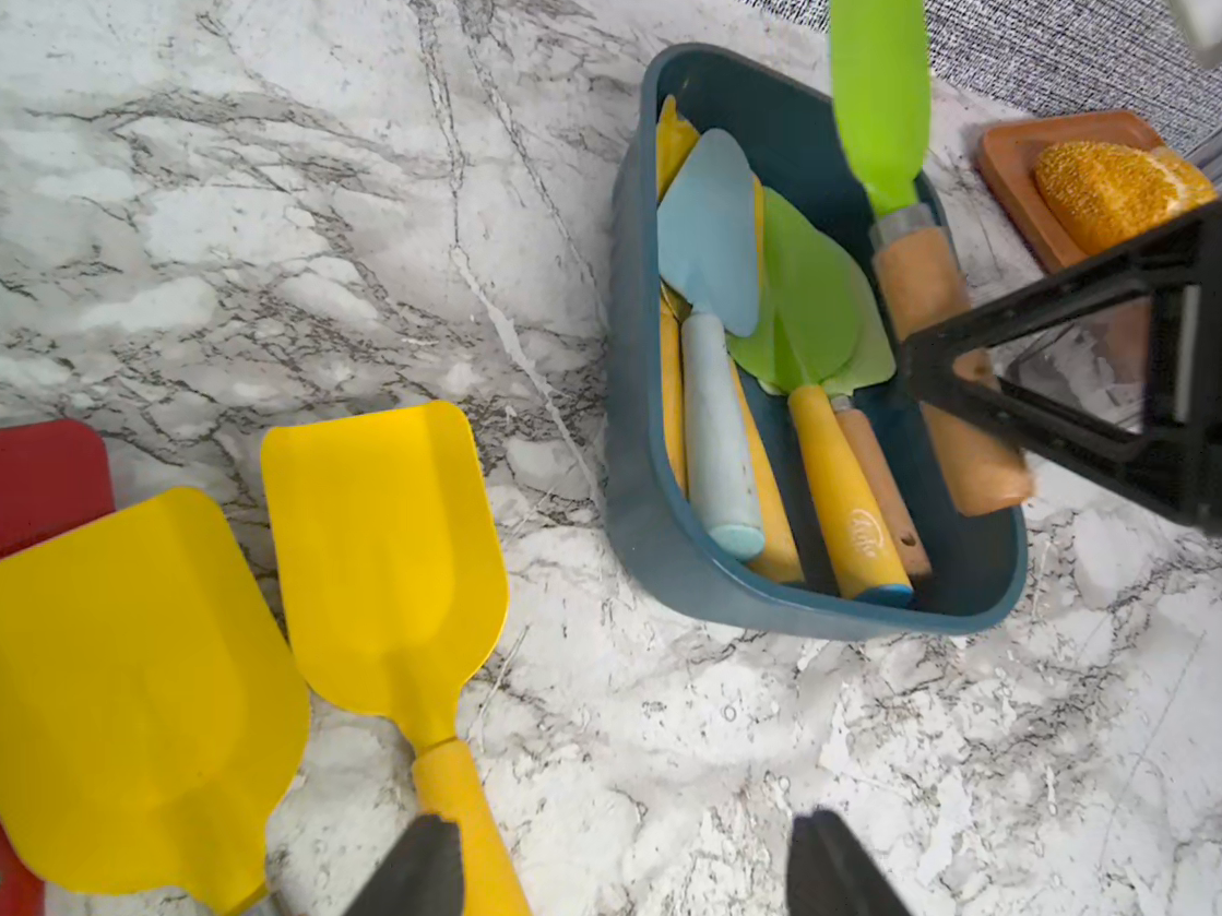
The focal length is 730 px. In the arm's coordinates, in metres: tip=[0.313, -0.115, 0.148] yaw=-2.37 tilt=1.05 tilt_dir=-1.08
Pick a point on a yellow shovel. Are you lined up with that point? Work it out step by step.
Yellow shovel: at (106, 661)
Spot straight below the gripper: (400, 859)
Offset right in the picture ≈ -0.080 m
Offset up in the picture ≈ 0.041 m
Picture right, in the arm's axes = (cos(yaw), sin(yaw)) = (cos(-2.37), sin(-2.37)) = (-0.717, -0.697)
Picture up, in the arm's axes = (-sin(yaw), cos(yaw)) = (0.697, -0.717)
Move = offset right × picture right + offset up × picture up = -0.080 × (-0.717, -0.697) + 0.041 × (0.697, -0.717) = (0.086, 0.026) m
Goal = tip + move = (0.313, -0.115) + (0.086, 0.026) = (0.399, -0.089) m
Length of the move = √(0.086² + 0.026²) = 0.090 m
Lined up (within 0.02 m)? 0.090 ≥ 0.02, so no
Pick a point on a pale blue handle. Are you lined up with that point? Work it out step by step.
Pale blue handle: at (718, 448)
Spot straight below the gripper: (400, 859)
Offset right in the picture ≈ 0.085 m
Offset up in the picture ≈ 0.119 m
Picture right, in the arm's axes = (cos(yaw), sin(yaw)) = (cos(-2.37), sin(-2.37)) = (-0.717, -0.697)
Picture up, in the arm's axes = (-sin(yaw), cos(yaw)) = (0.697, -0.717)
Move = offset right × picture right + offset up × picture up = 0.085 × (-0.717, -0.697) + 0.119 × (0.697, -0.717) = (0.022, -0.145) m
Goal = tip + move = (0.313, -0.115) + (0.022, -0.145) = (0.335, -0.260) m
Length of the move = √(0.022² + (-0.145)²) = 0.147 m
Lined up (within 0.02 m)? 0.147 ≥ 0.02, so no
